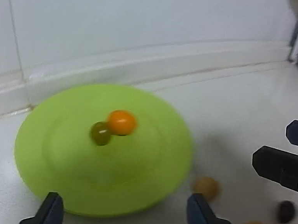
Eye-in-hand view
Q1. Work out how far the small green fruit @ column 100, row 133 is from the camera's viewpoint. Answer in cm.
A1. 28.6 cm

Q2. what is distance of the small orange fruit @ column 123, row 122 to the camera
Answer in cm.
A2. 29.3 cm

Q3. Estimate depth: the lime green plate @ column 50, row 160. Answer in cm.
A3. 26.9 cm

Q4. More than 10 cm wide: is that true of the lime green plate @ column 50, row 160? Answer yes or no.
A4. yes

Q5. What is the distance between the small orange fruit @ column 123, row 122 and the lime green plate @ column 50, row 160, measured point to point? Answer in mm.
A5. 99 mm

